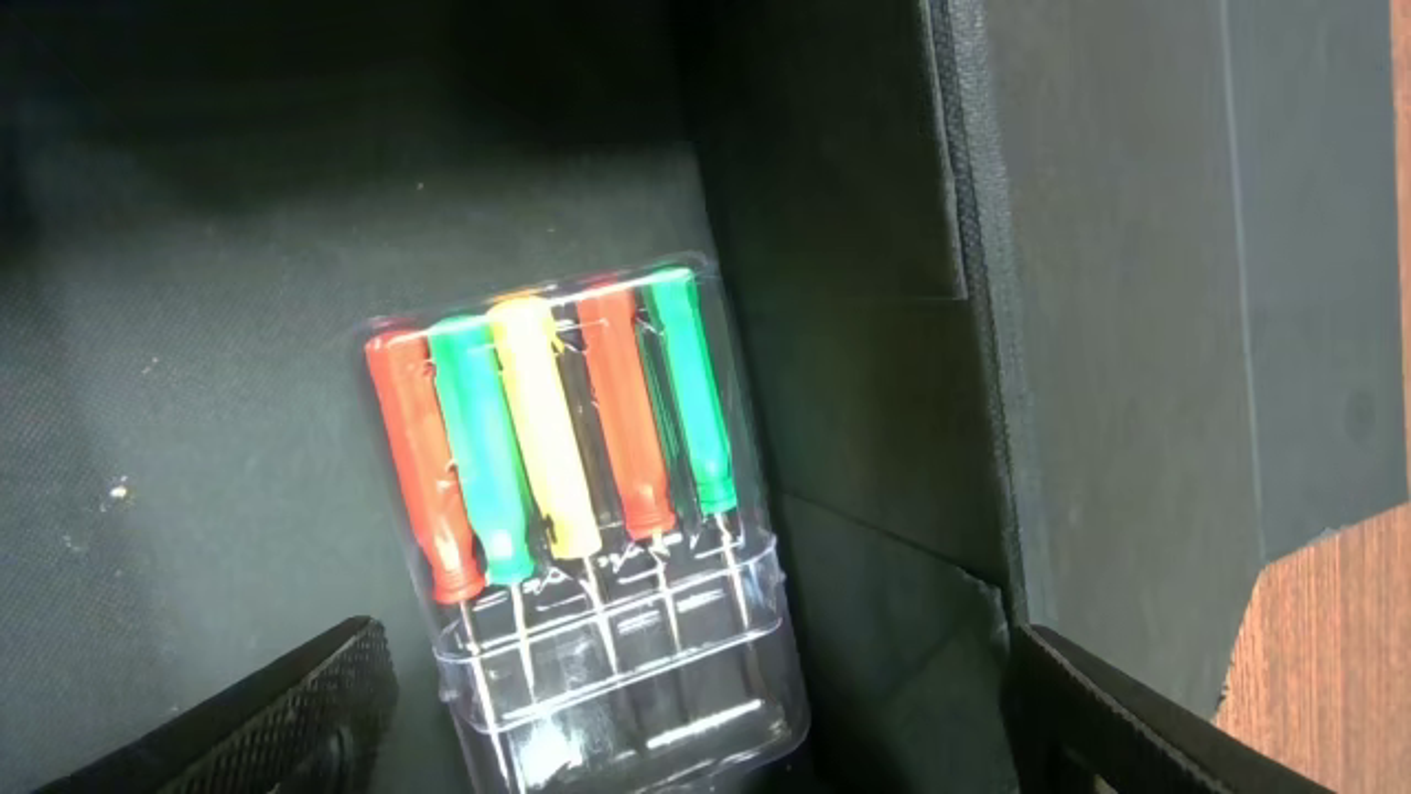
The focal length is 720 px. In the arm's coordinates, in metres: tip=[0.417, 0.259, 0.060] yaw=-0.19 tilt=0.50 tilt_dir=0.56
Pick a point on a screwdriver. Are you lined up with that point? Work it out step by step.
Screwdriver: at (464, 340)
Going straight down, the gripper lands at: (598, 540)
Error right in the image ≈ -0.025 m
Error up in the image ≈ 0.041 m
Image right, in the arm's axes = (cos(yaw), sin(yaw)) = (cos(-0.19), sin(-0.19)) = (0.982, -0.189)
Image up, in the arm's axes = (-sin(yaw), cos(yaw)) = (0.189, 0.982)
Move = error right · image right + error up · image up = -0.025 · (0.982, -0.189) + 0.041 · (0.189, 0.982) = (-0.017, 0.045) m
New position = tip + move = (0.417, 0.259) + (-0.017, 0.045) = (0.400, 0.304) m
Length of the move = √((-0.017)² + 0.045²) = 0.048 m
Lined up (within 0.02 m)? 0.048 ≥ 0.02, so no
